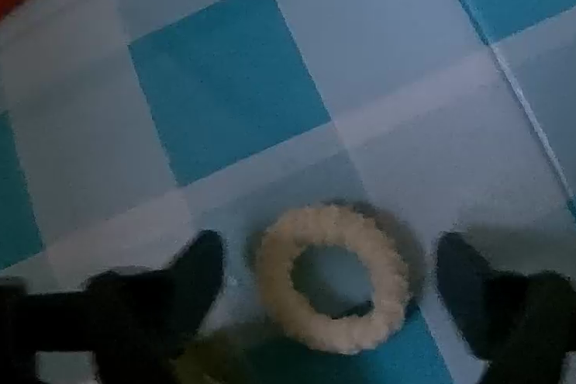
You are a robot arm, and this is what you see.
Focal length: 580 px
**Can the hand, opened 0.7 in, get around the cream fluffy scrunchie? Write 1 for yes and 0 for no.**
0

